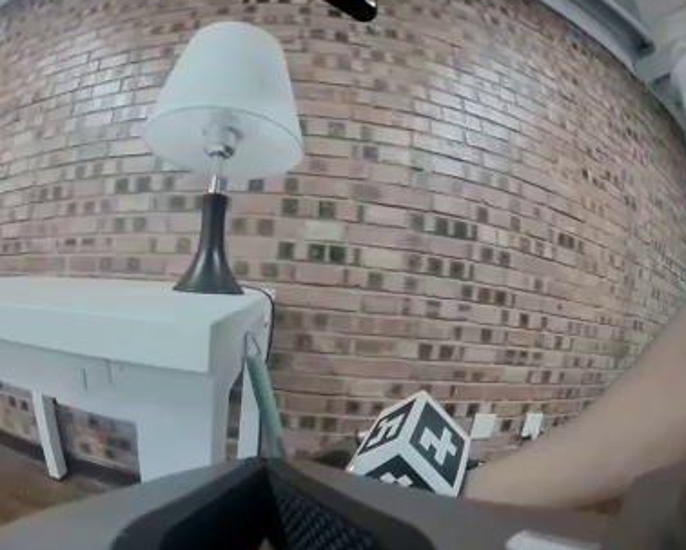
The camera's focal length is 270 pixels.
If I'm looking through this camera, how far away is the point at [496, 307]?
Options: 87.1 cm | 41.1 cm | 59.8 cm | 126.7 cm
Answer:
87.1 cm
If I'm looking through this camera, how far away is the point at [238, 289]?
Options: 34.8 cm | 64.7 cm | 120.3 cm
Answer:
34.8 cm
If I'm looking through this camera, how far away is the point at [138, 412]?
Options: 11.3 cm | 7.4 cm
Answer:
11.3 cm
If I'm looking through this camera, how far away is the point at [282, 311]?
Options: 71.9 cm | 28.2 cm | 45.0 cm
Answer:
71.9 cm
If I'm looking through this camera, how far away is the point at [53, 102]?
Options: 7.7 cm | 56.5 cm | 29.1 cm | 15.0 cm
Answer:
56.5 cm
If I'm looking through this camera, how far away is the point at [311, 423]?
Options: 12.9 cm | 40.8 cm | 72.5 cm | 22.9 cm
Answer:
72.5 cm
